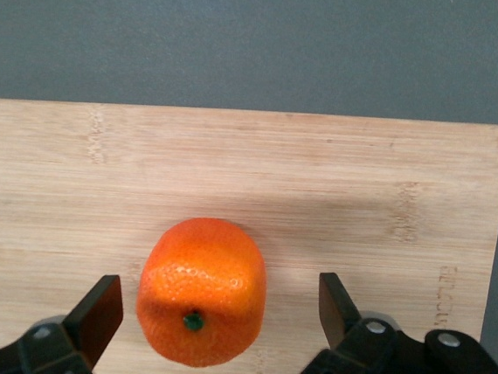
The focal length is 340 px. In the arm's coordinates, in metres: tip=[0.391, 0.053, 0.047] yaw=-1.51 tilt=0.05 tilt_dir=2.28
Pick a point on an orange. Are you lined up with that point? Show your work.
Orange: at (202, 284)
Spot straight below the gripper: (221, 296)
Error right in the picture ≈ -0.006 m
Error up in the picture ≈ 0.015 m
Picture right, in the arm's axes = (cos(yaw), sin(yaw)) = (cos(-1.51), sin(-1.51)) = (0.061, -0.998)
Picture up, in the arm's axes = (-sin(yaw), cos(yaw)) = (0.998, 0.061)
Move = error right * picture right + error up * picture up = -0.006 * (0.061, -0.998) + 0.015 * (0.998, 0.061) = (0.015, 0.007) m
Target = tip + move = (0.391, 0.053) + (0.015, 0.007) = (0.406, 0.060) m
Length of the move = sqrt(0.015^2 + 0.007^2) = 0.017 m
Lined up (within 0.02 m)? 0.017 < 0.02, so yes
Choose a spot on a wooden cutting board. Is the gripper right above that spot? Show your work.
Wooden cutting board: at (389, 204)
Spot straight below the gripper: (221, 296)
Error right in the picture ≈ 0.094 m
Error up in the picture ≈ 0.035 m
Picture right, in the arm's axes = (cos(yaw), sin(yaw)) = (cos(-1.51), sin(-1.51)) = (0.061, -0.998)
Picture up, in the arm's axes = (-sin(yaw), cos(yaw)) = (0.998, 0.061)
Move = error right * picture right + error up * picture up = 0.094 * (0.061, -0.998) + 0.035 * (0.998, 0.061) = (0.041, -0.092) m
Target = tip + move = (0.391, 0.053) + (0.041, -0.092) = (0.432, -0.039) m
Length of the move = sqrt(0.041^2 + (-0.092)^2) = 0.101 m
Lined up (within 0.02 m)? 0.101 >= 0.02, so no
